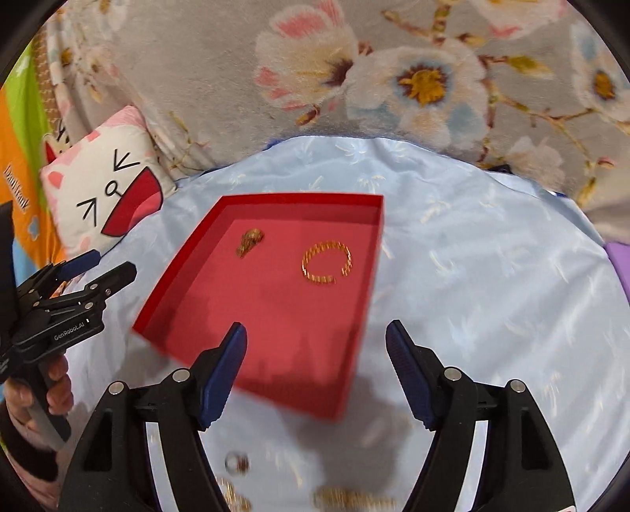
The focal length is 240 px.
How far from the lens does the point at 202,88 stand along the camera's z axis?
32.4 centimetres

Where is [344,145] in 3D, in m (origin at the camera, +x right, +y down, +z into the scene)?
(0.045, -0.193, 0.358)

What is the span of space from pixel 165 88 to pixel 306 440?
60.4 centimetres

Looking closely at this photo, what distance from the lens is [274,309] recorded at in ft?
0.847

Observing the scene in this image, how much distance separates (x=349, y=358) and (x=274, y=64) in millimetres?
401

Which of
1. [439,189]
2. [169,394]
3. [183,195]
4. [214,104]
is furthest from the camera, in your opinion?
[183,195]

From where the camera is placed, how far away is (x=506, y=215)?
23.8cm

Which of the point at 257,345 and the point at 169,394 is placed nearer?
the point at 169,394

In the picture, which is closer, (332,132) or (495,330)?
(495,330)

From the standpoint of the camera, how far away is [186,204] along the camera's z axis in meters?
0.428

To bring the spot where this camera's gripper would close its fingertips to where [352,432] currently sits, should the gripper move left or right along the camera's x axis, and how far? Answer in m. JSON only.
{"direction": "right", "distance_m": 0.028}

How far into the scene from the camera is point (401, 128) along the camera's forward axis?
0.317 meters

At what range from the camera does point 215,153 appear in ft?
1.530

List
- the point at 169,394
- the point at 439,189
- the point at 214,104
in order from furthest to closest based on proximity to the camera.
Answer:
the point at 214,104 > the point at 439,189 > the point at 169,394

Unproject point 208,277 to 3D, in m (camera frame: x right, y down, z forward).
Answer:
(-0.147, 0.018, 0.308)

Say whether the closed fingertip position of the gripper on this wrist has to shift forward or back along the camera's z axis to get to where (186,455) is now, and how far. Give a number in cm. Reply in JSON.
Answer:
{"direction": "back", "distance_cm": 8.9}

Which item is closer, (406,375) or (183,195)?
(406,375)

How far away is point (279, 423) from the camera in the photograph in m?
0.179

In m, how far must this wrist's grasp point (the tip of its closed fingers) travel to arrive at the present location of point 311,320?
0.115

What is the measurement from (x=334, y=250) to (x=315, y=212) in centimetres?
6.4

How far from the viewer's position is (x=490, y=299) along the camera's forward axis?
0.207 meters

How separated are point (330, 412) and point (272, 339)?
0.094 meters

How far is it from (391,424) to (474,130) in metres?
0.393

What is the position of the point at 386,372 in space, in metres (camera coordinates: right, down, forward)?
(0.062, 0.095, 0.194)

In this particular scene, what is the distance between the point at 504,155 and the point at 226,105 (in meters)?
0.490

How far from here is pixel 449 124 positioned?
28.0 cm

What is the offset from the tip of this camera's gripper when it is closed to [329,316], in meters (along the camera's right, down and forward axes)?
(0.012, 0.016, 0.112)
